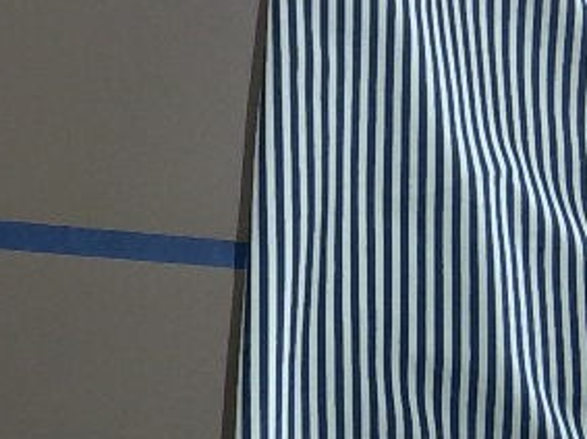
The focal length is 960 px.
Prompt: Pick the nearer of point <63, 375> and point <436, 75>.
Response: Should be point <63, 375>.

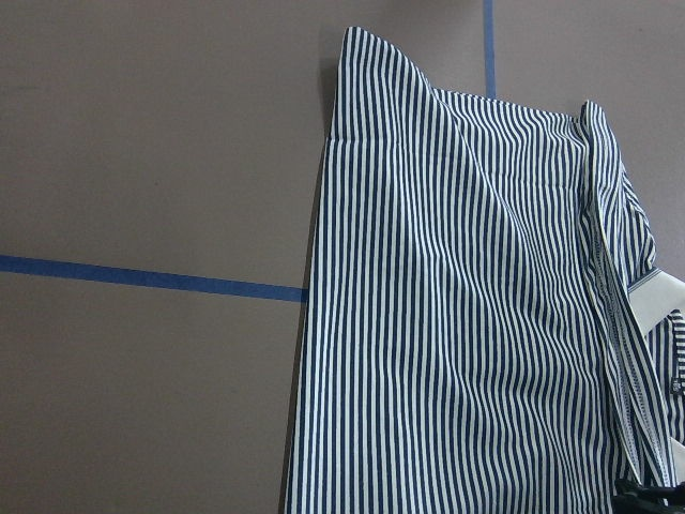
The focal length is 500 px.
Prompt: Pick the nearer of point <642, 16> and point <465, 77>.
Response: Should be point <465, 77>.

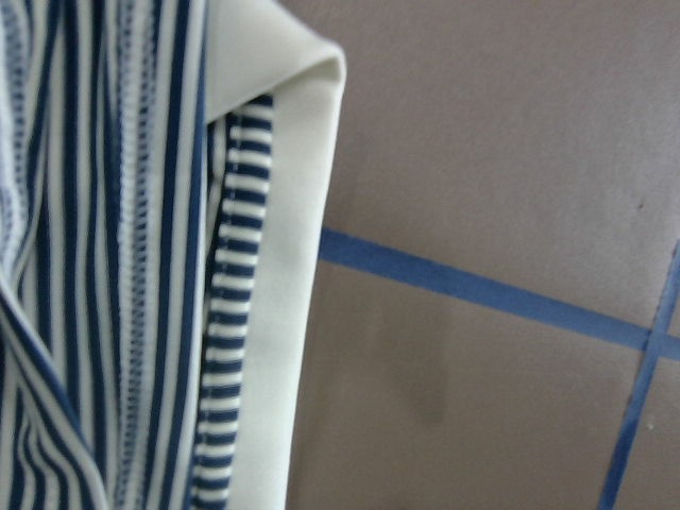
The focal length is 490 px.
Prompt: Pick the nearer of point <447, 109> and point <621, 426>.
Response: Should be point <447, 109>.

